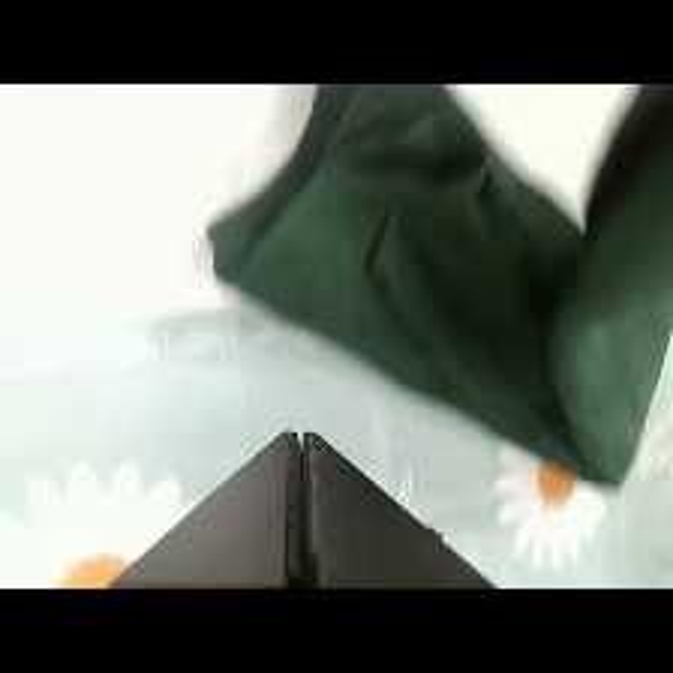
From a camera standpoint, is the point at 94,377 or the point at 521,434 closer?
the point at 94,377

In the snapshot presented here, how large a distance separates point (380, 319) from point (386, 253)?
0.121 ft

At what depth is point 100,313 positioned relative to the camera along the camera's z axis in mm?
324

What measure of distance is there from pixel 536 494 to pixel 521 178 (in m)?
0.205

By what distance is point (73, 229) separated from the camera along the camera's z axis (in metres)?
0.318

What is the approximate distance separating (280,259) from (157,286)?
6.7 centimetres

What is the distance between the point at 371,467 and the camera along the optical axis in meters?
0.402

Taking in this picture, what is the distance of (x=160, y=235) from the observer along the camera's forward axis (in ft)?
1.113

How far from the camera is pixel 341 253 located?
39.0 centimetres

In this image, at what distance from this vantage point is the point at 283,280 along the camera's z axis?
372 millimetres

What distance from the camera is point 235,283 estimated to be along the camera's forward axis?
359 millimetres

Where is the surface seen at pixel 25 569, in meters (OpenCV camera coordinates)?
(-0.122, 0.094, 0.305)

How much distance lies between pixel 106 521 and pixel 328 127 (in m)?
0.228

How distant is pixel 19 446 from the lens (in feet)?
0.999

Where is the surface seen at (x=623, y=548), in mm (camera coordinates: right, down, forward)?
(223, 144, 520)

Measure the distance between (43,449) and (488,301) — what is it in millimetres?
265

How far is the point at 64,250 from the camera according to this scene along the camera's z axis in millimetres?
316

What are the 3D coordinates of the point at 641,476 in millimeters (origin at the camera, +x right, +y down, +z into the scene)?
(241, 94, 530)

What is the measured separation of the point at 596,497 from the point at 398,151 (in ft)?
0.920

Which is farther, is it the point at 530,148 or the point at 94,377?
the point at 530,148
